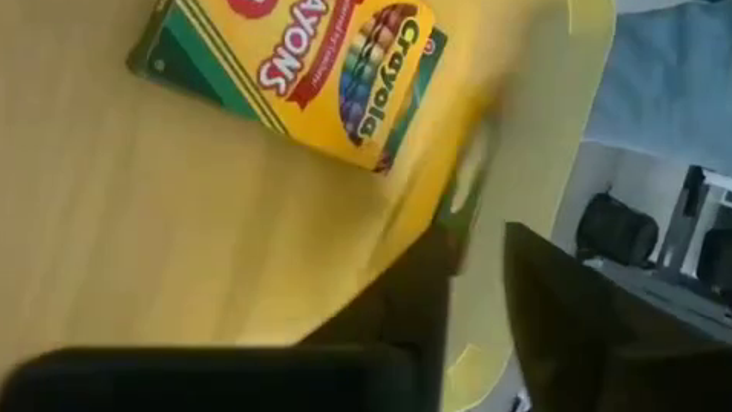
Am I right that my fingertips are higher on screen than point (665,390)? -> Yes.
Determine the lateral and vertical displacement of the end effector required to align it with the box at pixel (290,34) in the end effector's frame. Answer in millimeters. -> Left by 59 millimeters and up by 37 millimeters.
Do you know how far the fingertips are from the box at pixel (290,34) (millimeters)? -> 100 millimeters.
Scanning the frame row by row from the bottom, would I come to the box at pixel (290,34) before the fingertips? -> No.
